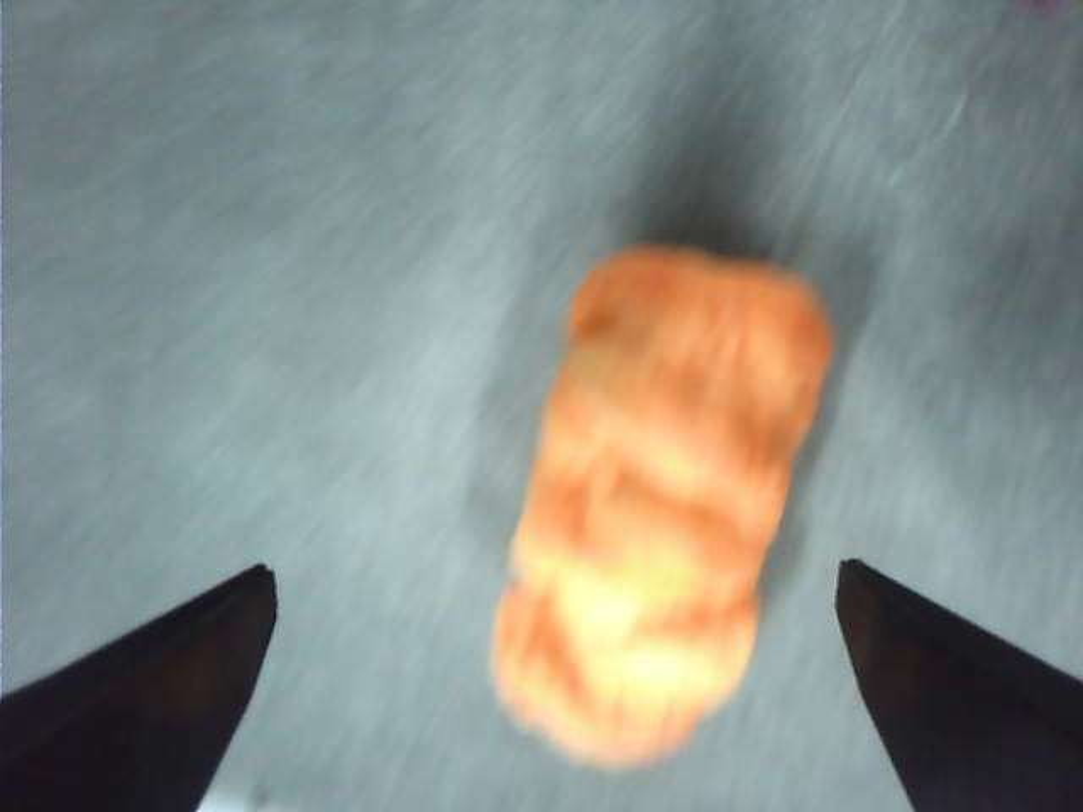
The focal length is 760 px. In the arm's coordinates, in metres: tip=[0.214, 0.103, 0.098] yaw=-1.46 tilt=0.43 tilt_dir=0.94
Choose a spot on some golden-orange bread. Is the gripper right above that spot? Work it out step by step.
Golden-orange bread: pixel (686, 393)
Going straight down, the gripper lands at: (612, 536)
Gap right in the image ≈ 0.012 m
Gap up in the image ≈ 0.030 m
Image right, in the arm's axes = (cos(yaw), sin(yaw)) = (cos(-1.46), sin(-1.46)) = (0.111, -0.994)
Image up, in the arm's axes = (-sin(yaw), cos(yaw)) = (0.994, 0.111)
Move = gap right × image right + gap up × image up = 0.012 × (0.111, -0.994) + 0.030 × (0.994, 0.111) = (0.031, -0.009) m
Target = tip + move = (0.214, 0.103) + (0.031, -0.009) = (0.245, 0.094) m
Distance to move = √(0.031² + (-0.009)²) = 0.032 m
Lined up (within 0.02 m)? 0.032 ≥ 0.02, so no
